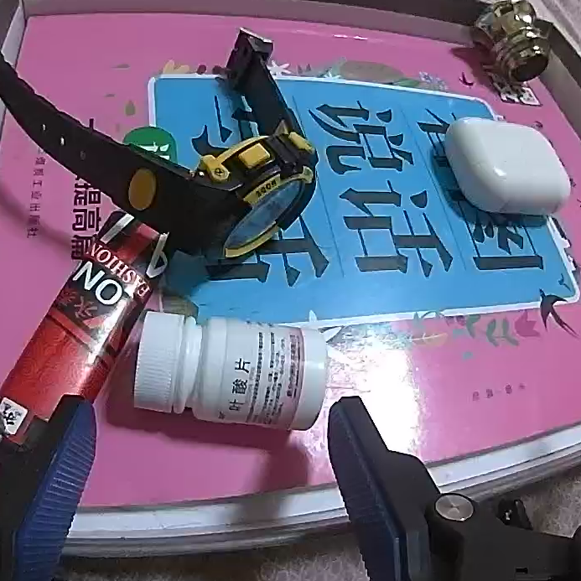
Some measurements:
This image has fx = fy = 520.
Stretching a string straight from the camera to each, which of the red-and-black tube or the brass knob needs less string? -> the red-and-black tube
Is it untrue that the brass knob is not left of the black-and-yellow watch? -> no
Would a stick that only spans the distance from the camera to the brass knob be long enough to touch the white pill bottle @ x=229, y=374 from the camera? -> yes
If the arm swaps the places of the brass knob and the red-and-black tube, which way does the red-and-black tube travel in the image, right or left? -> right
Which way would a fan aimed from the red-and-black tube at the white pill bottle @ x=229, y=374 push the air, right or left as seen by the camera? -> right
